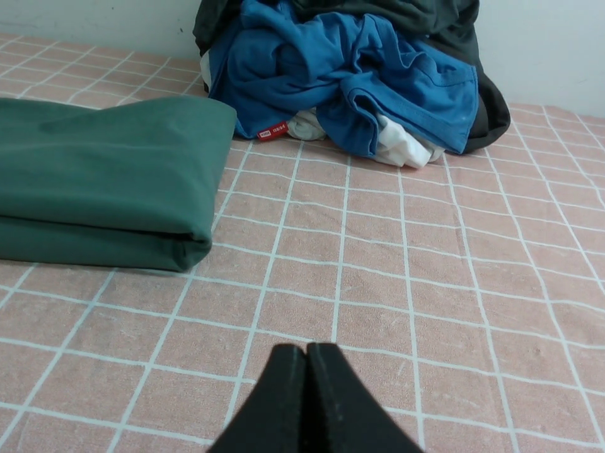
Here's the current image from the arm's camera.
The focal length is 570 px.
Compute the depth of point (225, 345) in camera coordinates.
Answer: Roughly 32.3 cm from the viewpoint.
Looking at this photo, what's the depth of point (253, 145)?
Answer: It's roughly 53.9 cm from the lens.
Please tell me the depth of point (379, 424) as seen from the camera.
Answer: Maybe 8.3 cm.
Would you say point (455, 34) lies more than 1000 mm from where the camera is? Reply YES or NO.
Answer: NO
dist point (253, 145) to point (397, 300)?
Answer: My estimate is 23.5 cm.
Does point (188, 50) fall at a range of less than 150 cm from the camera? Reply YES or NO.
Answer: YES
